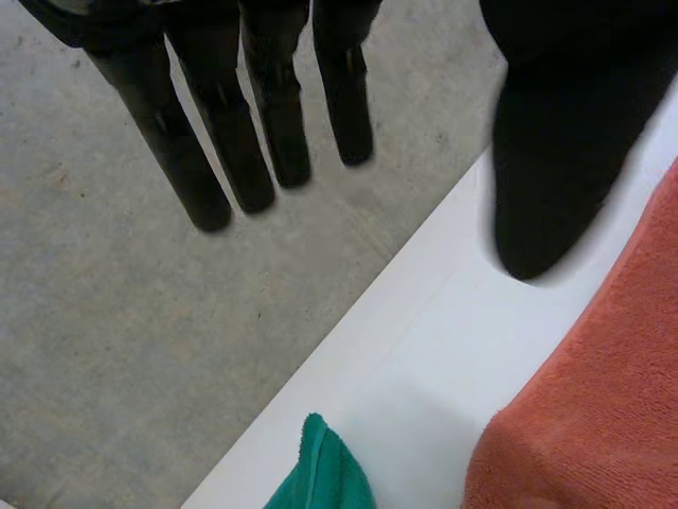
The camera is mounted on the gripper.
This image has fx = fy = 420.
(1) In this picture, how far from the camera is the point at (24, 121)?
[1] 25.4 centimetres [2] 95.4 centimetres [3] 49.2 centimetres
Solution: 3
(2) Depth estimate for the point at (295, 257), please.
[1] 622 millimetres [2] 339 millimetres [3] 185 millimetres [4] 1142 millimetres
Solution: 1
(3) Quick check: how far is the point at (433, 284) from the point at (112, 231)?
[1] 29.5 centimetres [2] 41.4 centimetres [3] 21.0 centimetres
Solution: 2
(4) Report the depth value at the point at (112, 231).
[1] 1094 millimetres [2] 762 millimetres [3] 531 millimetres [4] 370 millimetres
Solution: 3
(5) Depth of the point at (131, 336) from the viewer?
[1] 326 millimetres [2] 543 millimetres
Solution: 2
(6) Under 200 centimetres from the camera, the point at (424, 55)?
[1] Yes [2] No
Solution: 1
